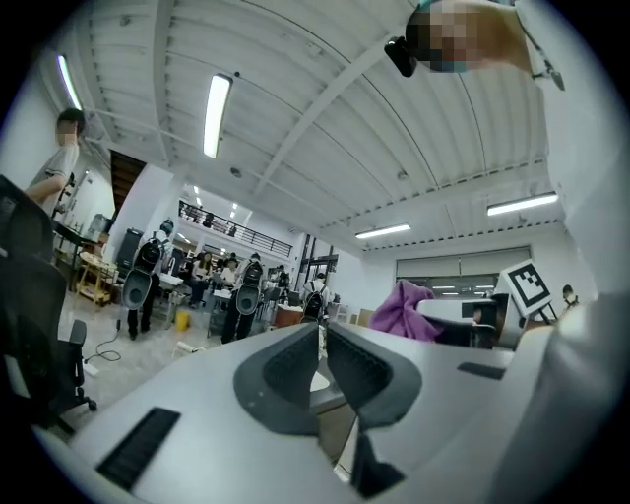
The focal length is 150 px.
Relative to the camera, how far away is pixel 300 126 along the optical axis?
1249mm

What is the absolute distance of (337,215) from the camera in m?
3.132

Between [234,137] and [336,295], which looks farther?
[336,295]

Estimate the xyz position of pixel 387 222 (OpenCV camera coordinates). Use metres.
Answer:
(1.394, -0.565, 2.775)

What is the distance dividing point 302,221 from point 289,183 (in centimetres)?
124.5

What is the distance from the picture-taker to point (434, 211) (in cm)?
219.6

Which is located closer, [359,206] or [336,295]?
[359,206]

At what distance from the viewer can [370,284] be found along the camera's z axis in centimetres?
429.7

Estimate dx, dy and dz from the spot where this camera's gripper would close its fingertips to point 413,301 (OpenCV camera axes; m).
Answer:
(0.116, 0.011, 0.057)

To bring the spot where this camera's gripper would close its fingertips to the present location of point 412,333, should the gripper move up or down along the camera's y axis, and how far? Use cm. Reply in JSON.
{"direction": "down", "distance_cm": 4.3}

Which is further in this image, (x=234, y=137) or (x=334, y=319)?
(x=334, y=319)

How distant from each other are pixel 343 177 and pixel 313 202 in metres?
0.910

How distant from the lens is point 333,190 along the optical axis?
94.58 inches

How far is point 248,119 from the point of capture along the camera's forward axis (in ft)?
4.409

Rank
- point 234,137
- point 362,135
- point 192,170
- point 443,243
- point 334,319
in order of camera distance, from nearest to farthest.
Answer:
point 362,135 → point 234,137 → point 192,170 → point 443,243 → point 334,319

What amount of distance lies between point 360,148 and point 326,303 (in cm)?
230.9

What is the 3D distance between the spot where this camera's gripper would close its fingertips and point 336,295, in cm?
464.6

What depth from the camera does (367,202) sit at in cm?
249.8

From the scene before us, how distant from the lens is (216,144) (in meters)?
1.387

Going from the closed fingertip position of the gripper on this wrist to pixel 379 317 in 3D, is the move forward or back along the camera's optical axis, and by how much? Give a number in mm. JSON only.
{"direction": "forward", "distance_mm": 73}

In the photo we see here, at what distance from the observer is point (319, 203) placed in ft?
9.302

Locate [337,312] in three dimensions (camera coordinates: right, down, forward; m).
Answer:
(0.597, 1.819, 4.223)

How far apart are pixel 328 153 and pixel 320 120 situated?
44.8cm

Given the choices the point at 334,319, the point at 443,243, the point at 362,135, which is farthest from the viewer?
the point at 334,319

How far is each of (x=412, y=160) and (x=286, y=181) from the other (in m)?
1.918

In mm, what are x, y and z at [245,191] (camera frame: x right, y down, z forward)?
(-1470, -1237, 2786)

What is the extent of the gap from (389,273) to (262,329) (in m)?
3.575
